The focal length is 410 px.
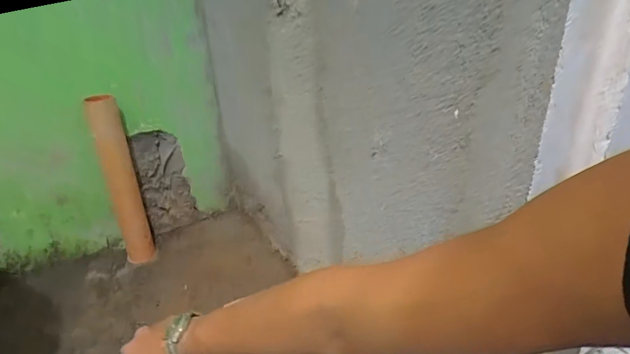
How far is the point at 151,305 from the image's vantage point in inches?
30.62

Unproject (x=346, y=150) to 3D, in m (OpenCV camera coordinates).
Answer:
(0.043, -0.035, 0.547)

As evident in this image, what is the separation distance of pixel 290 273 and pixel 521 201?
23.06 inches

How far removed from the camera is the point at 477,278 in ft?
0.816

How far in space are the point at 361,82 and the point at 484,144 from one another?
17.0 centimetres

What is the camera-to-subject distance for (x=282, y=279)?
869 millimetres

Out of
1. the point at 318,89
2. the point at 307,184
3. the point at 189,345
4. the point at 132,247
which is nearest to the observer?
the point at 189,345

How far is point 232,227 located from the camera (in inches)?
40.59

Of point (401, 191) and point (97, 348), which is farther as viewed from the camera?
point (97, 348)

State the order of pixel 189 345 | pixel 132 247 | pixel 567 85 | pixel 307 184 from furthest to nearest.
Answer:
pixel 132 247, pixel 307 184, pixel 189 345, pixel 567 85

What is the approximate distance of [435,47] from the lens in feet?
1.205

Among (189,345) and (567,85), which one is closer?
(567,85)

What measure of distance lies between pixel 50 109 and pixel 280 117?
0.456 metres

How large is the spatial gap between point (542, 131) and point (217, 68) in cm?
84.9

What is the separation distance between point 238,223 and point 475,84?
78.4 centimetres

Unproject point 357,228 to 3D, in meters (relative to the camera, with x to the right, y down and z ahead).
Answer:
(0.059, 0.072, 0.569)

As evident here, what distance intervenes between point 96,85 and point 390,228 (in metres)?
0.638

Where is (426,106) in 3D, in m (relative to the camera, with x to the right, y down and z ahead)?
(0.108, -0.069, 0.397)

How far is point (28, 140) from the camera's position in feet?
2.561

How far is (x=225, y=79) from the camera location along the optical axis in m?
1.062

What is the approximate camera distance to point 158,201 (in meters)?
0.957

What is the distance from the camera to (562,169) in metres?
0.338
